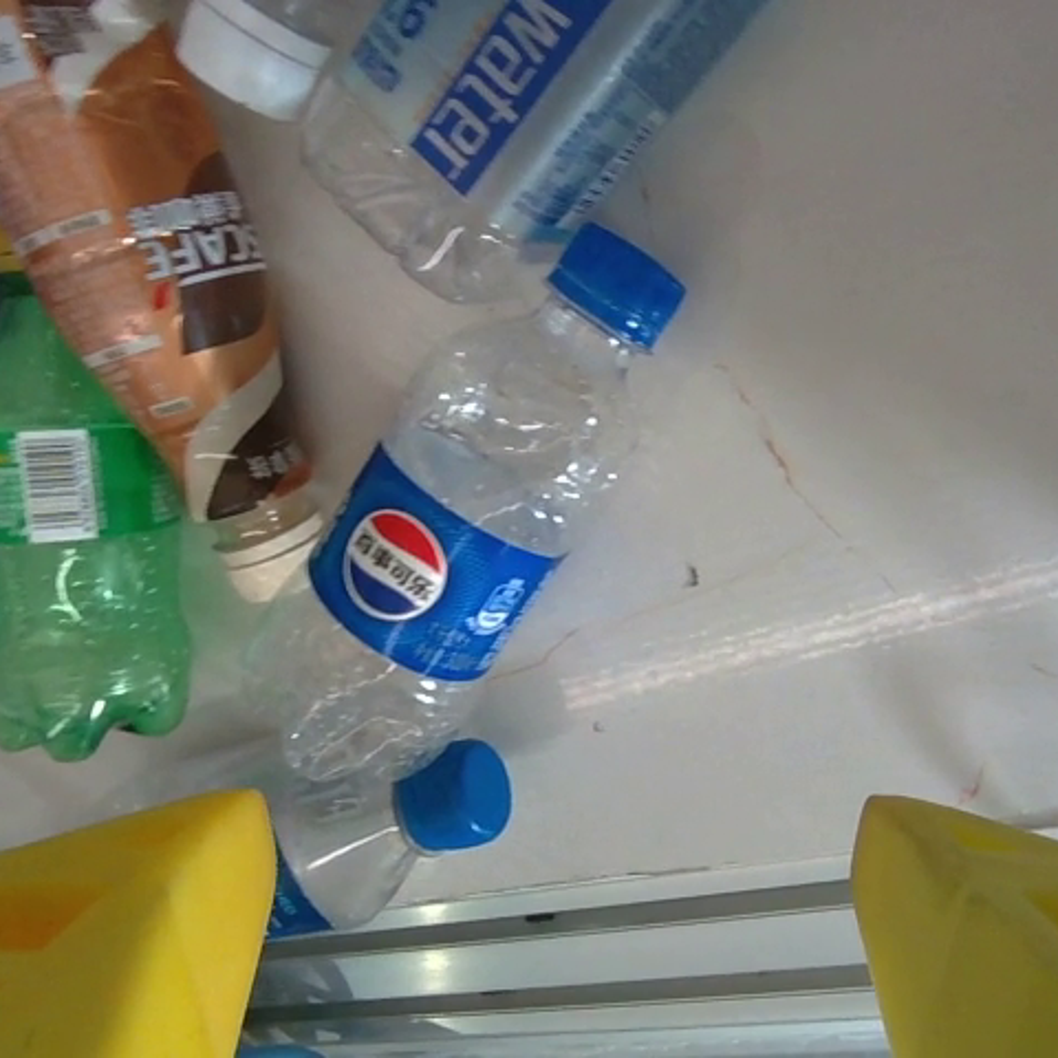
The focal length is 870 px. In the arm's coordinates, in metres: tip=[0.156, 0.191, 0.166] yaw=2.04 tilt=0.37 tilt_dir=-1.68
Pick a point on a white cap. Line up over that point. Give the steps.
White cap: pixel (232, 45)
Where the gripper would land: (739, 510)
Error right in the image ≈ -0.114 m
Error up in the image ≈ 0.112 m
Image right, in the arm's axes = (cos(yaw), sin(yaw)) = (cos(2.04), sin(2.04)) = (-0.452, 0.892)
Image up, in the arm's axes = (-sin(yaw), cos(yaw)) = (-0.892, -0.452)
Move = error right × image right + error up × image up = -0.114 × (-0.452, 0.892) + 0.112 × (-0.892, -0.452) = (-0.048, -0.152) m
Goal = tip + move = (0.156, 0.191) + (-0.048, -0.152) = (0.108, 0.039) m
Distance to move = √((-0.048)² + (-0.152)²) = 0.159 m
Lined up already (within 0.02 m)? 0.159 ≥ 0.02, so no
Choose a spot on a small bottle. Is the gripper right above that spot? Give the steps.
Small bottle: pixel (505, 446)
Where the gripper would land: (739, 510)
Error right in the image ≈ -0.049 m
Error up in the image ≈ 0.023 m
Image right, in the arm's axes = (cos(yaw), sin(yaw)) = (cos(2.04), sin(2.04)) = (-0.452, 0.892)
Image up, in the arm's axes = (-sin(yaw), cos(yaw)) = (-0.892, -0.452)
Move = error right × image right + error up × image up = -0.049 × (-0.452, 0.892) + 0.023 × (-0.892, -0.452) = (0.002, -0.054) m
Goal = tip + move = (0.156, 0.191) + (0.002, -0.054) = (0.158, 0.137) m
Distance to move = √(0.002² + (-0.054)²) = 0.054 m
Lined up (within 0.02 m)? 0.054 ≥ 0.02, so no
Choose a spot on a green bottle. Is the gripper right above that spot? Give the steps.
Green bottle: pixel (65, 497)
Where the gripper would land: (739, 510)
Error right in the image ≈ -0.180 m
Error up in the image ≈ 0.003 m
Image right, in the arm's axes = (cos(yaw), sin(yaw)) = (cos(2.04), sin(2.04)) = (-0.452, 0.892)
Image up, in the arm's axes = (-sin(yaw), cos(yaw)) = (-0.892, -0.452)
Move = error right × image right + error up × image up = -0.180 × (-0.452, 0.892) + 0.003 × (-0.892, -0.452) = (0.079, -0.162) m
Goal = tip + move = (0.156, 0.191) + (0.079, -0.162) = (0.235, 0.029) m
Distance to move = √(0.079² + (-0.162)²) = 0.180 m
Lined up (within 0.02 m)? 0.180 ≥ 0.02, so no
